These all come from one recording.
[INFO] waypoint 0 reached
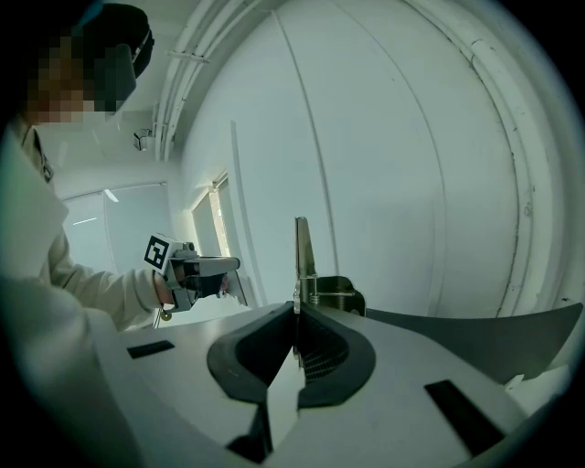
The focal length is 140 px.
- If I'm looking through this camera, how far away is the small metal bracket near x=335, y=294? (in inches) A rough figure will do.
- 5 inches
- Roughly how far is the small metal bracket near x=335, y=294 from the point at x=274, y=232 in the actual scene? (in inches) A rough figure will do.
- 21 inches
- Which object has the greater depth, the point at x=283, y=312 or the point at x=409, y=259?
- The point at x=409, y=259
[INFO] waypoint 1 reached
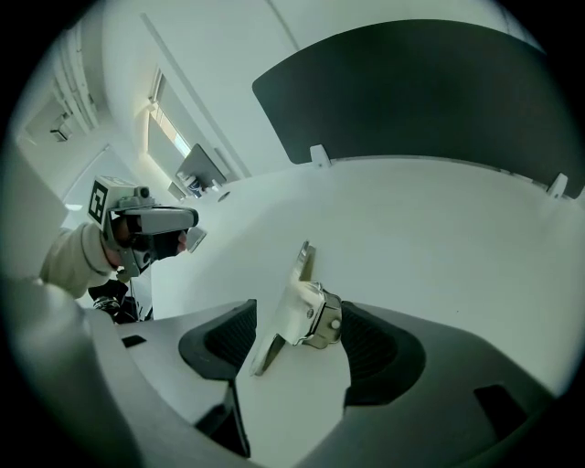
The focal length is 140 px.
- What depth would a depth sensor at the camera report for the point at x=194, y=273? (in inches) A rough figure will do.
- 12 inches
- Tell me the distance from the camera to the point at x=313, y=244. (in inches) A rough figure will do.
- 8 inches
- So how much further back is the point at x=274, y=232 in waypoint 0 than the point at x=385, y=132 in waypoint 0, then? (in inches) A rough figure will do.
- 14 inches
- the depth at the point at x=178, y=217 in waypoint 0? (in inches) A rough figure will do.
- 84 inches
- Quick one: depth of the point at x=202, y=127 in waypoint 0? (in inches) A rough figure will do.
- 43 inches
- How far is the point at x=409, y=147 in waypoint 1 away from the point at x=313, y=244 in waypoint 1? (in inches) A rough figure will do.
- 11 inches
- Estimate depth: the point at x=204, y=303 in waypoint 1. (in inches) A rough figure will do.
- 9 inches
